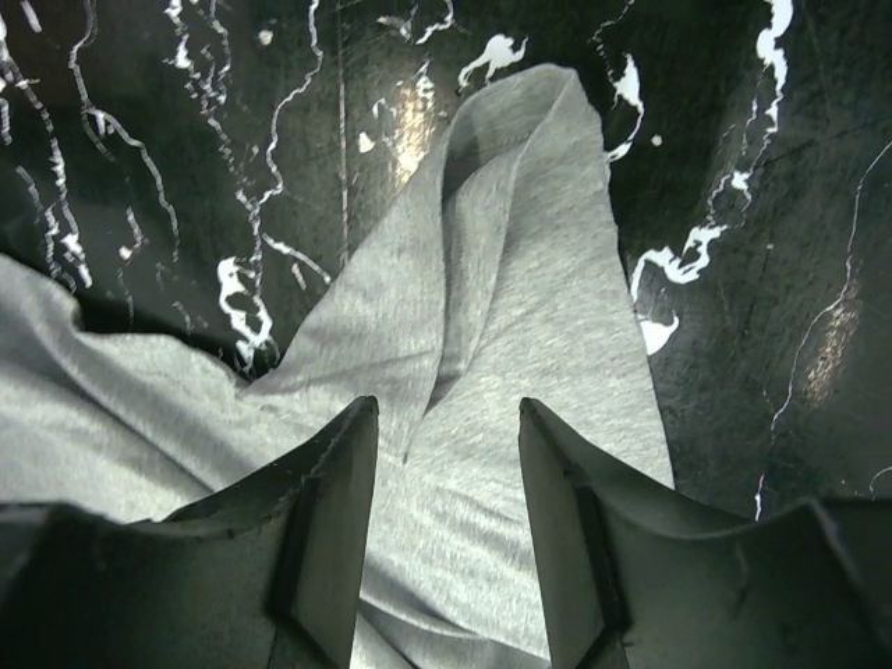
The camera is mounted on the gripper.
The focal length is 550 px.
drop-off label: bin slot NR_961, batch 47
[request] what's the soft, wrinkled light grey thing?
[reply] a piece of fabric, maybe a garment
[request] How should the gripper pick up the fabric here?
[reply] pinch a raised fold and lift slowly
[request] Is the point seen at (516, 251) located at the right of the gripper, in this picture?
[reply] yes
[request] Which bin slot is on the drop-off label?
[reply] The bin slot is NR_961.
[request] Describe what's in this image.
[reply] A two-fingered black gripper is positioned over a rumpled piece of grey fabric on a dark surface with white vein-like streaks.
